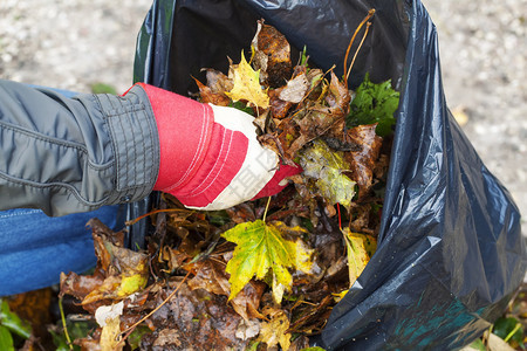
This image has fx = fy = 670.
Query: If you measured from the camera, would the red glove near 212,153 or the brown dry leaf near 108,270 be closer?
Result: the red glove
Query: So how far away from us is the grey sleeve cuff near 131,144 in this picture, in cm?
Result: approx. 66.4 cm
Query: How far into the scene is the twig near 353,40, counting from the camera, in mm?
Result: approx. 764 mm
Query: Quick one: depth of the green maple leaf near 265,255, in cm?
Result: approx. 74.5 cm
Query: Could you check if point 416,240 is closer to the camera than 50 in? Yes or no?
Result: yes
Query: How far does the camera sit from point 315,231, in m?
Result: approx. 0.811 m
